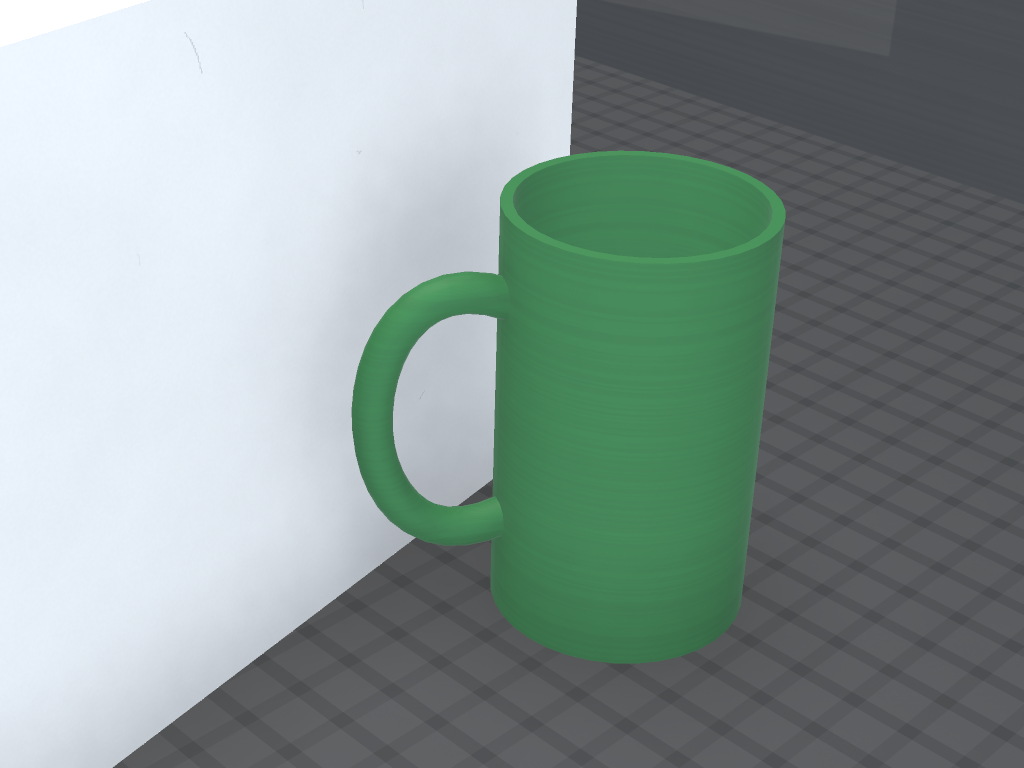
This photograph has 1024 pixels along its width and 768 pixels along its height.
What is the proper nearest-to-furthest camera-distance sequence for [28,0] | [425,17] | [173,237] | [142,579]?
[173,237] → [142,579] → [425,17] → [28,0]

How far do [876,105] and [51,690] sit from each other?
538mm

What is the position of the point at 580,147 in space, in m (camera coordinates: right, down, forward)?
(0.030, -0.102, 0.728)

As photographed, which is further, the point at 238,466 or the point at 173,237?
the point at 238,466

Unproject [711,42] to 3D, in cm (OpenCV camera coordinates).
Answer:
(9.9, -17.0, 84.0)

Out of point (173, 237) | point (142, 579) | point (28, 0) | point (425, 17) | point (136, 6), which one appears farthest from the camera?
point (28, 0)

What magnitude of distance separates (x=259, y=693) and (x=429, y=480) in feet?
0.274

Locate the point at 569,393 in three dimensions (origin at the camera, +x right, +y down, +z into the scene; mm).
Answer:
(13, 2, 388)

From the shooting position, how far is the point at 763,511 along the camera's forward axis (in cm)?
48.3

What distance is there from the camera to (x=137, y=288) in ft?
1.125

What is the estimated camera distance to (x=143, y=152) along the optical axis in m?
0.333

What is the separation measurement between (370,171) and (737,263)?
90 millimetres

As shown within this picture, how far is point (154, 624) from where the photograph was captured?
380 millimetres

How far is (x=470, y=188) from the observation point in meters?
0.437

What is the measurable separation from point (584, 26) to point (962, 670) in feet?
1.797

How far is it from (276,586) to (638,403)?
10.3 centimetres

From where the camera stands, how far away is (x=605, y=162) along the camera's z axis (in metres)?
0.423

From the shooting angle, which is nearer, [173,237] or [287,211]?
[173,237]

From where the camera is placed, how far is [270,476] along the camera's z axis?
0.401 meters

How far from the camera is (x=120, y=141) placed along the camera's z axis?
0.327 meters

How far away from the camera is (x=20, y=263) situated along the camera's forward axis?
0.314 metres

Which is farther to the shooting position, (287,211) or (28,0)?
(28,0)

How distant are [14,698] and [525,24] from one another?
209 mm
